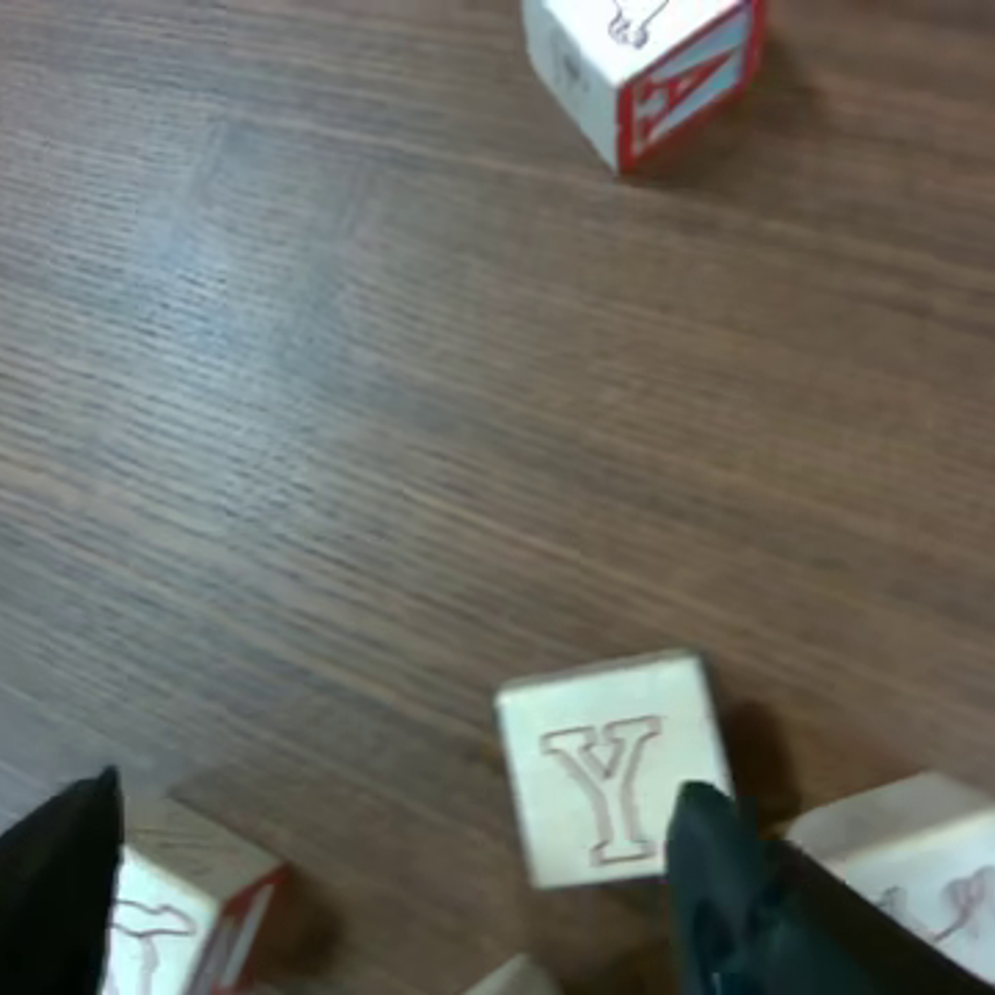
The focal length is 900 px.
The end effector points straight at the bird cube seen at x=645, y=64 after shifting 0.04m right and 0.07m up.
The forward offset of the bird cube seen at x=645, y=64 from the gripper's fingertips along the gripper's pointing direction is 0.09m.
